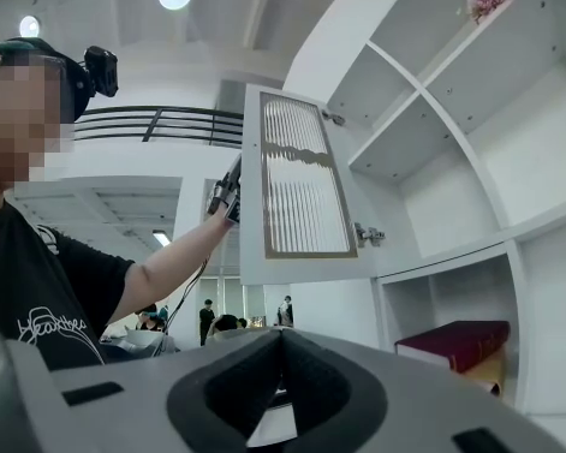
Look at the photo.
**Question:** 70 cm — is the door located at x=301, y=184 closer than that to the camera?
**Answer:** yes

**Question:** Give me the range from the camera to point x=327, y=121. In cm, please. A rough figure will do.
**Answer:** 57 cm

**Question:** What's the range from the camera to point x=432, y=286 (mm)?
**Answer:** 415 mm

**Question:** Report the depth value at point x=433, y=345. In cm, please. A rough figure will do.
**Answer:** 24 cm

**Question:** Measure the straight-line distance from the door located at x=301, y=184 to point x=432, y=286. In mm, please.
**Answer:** 465 mm

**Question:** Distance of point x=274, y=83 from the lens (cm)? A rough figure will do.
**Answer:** 312 cm

